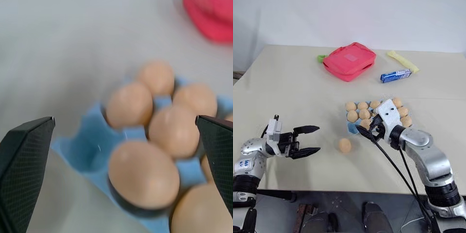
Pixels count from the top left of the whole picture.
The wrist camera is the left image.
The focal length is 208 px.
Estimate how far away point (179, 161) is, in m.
0.16
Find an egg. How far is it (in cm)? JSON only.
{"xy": [142, 175], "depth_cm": 12.7}
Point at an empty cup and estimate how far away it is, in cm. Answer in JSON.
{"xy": [88, 153], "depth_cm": 17.2}
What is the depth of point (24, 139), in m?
0.07
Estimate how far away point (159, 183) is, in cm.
12.7
